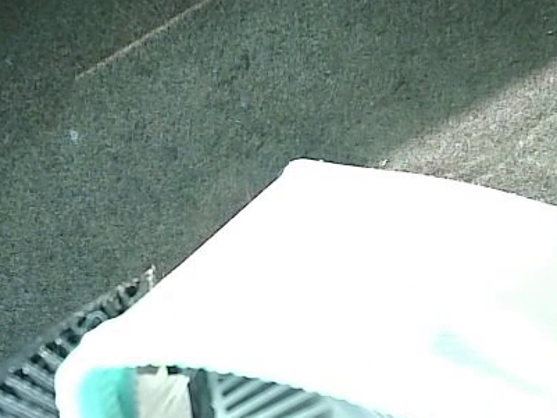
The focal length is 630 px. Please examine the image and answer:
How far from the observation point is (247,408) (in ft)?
0.300

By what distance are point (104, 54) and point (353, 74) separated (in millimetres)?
82

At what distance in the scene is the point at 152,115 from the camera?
0.208 meters

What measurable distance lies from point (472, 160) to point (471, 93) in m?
0.022

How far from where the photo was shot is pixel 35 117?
0.672ft

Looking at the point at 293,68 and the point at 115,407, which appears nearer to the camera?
the point at 115,407

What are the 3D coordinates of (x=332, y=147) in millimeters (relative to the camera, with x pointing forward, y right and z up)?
(215, 18, 21)

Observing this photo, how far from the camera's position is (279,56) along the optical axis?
206mm

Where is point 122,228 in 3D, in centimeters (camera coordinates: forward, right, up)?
(21.7, -5.4, -0.7)

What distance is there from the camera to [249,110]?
0.687ft

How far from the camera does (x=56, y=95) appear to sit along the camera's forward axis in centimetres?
20.3

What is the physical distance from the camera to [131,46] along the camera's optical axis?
20.1cm

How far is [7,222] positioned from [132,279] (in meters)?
0.048

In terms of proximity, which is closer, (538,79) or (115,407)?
(115,407)

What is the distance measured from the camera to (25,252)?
0.711 feet

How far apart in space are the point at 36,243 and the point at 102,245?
0.92 inches

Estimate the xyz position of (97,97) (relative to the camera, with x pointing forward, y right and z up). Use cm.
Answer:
(20.5, -6.0, 3.7)

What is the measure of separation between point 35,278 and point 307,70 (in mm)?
120

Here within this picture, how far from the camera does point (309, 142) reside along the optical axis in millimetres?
214

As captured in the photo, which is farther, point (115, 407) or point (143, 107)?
point (143, 107)

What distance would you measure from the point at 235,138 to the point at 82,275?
7.4 centimetres
